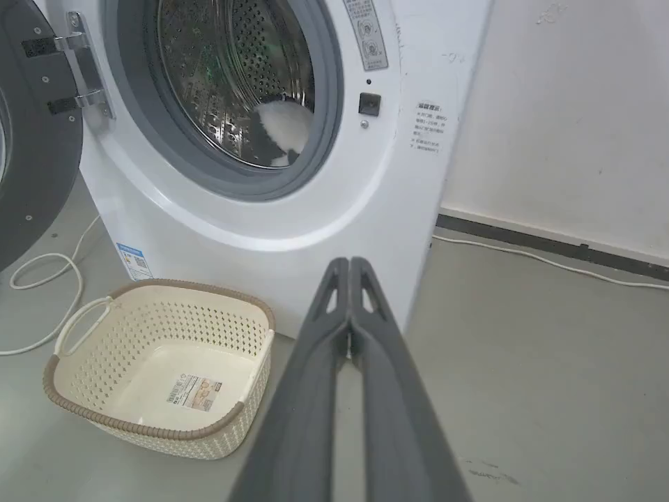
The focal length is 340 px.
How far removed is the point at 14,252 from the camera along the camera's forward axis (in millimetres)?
476

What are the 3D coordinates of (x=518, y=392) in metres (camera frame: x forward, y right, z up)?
(0.628, 0.344, -0.265)

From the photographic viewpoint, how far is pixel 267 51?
741 mm

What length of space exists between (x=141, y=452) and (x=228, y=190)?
43.5 centimetres

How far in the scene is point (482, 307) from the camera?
78.5 cm

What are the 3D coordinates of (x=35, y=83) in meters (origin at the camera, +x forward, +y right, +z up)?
(0.423, -0.383, 0.214)

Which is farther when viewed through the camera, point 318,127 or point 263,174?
point 263,174

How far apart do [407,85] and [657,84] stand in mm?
689

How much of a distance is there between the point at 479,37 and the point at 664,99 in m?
0.680

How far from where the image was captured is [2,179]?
16.39 inches

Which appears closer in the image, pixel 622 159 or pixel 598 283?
pixel 622 159

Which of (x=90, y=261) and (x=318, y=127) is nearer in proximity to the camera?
(x=318, y=127)

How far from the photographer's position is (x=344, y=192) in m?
0.443

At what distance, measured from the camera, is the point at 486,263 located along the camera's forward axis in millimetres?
905

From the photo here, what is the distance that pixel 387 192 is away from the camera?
1.311 feet

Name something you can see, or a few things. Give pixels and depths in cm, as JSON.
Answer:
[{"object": "washing machine door", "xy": [37, 175], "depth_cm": 46.3}, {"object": "black-and-white plush toy", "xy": [283, 125], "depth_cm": 65.9}, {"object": "cream basket", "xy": [106, 418], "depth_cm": 43.8}]

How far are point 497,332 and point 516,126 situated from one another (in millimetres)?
479

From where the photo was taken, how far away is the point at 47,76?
43.3 cm
